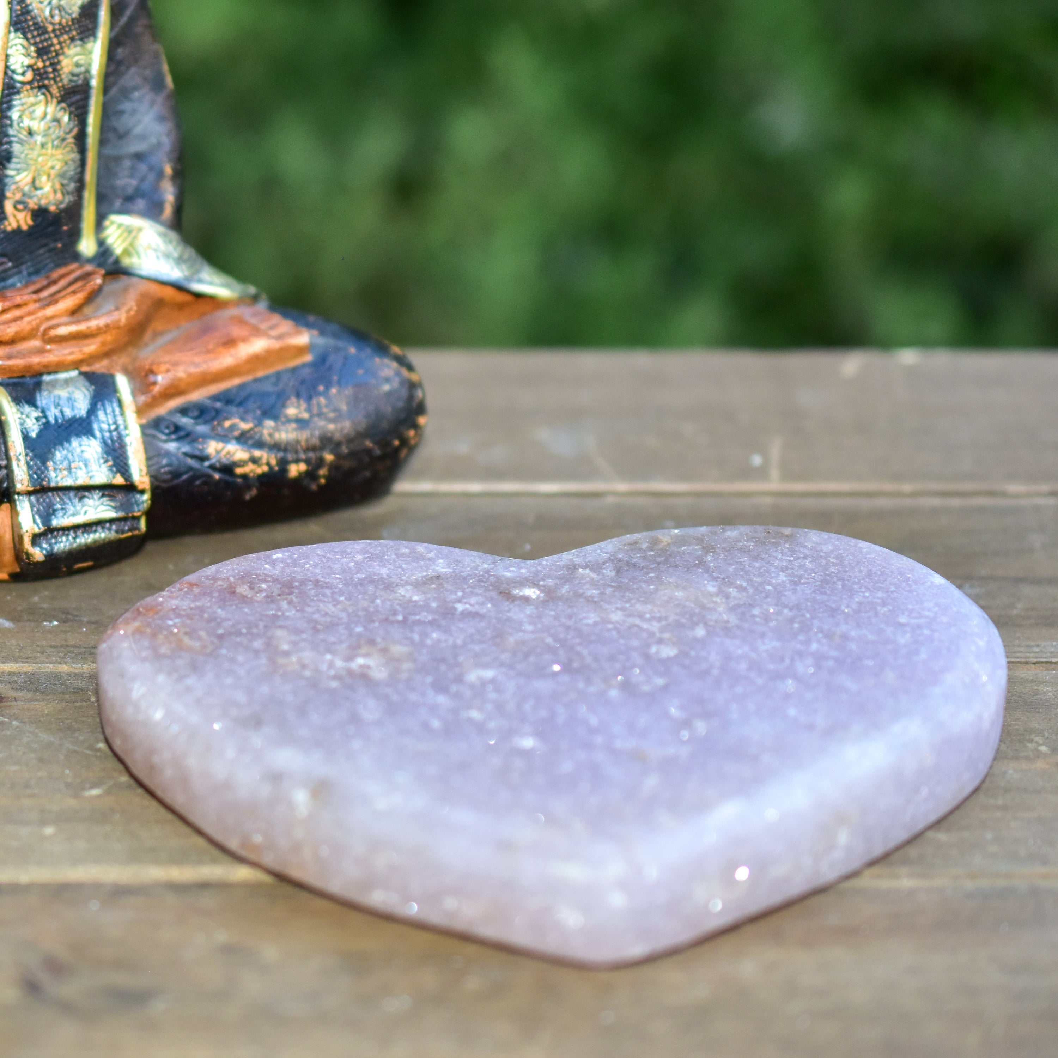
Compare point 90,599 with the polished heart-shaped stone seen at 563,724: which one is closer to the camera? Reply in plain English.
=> Pretty sure it's the polished heart-shaped stone seen at 563,724.
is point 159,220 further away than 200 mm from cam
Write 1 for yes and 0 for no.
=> 1
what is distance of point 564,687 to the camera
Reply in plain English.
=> Approximately 282 mm.
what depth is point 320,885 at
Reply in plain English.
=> Point 320,885 sits about 268 mm away.
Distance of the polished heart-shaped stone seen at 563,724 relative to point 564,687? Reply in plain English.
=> Approximately 8 mm.
